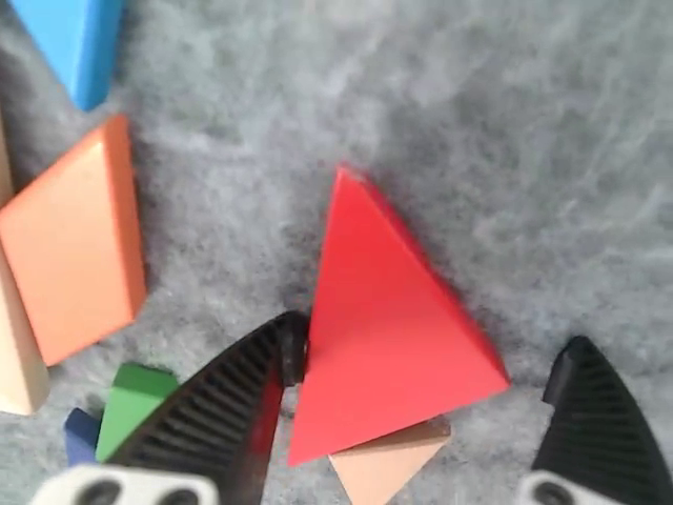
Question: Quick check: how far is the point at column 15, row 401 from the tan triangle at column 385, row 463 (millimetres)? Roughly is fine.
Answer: 106mm

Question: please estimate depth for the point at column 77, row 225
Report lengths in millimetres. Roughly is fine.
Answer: 98mm

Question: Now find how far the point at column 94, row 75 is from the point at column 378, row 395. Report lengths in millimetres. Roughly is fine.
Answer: 91mm

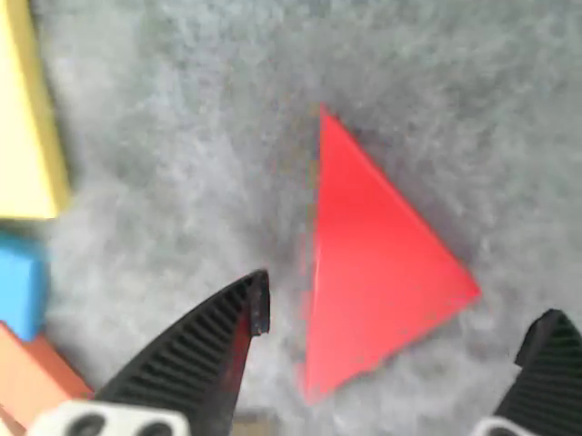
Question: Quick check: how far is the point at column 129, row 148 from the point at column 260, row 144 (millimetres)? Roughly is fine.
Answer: 36mm

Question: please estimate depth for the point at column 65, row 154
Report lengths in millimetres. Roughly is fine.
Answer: 113mm

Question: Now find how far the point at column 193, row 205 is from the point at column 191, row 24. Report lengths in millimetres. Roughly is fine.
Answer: 47mm

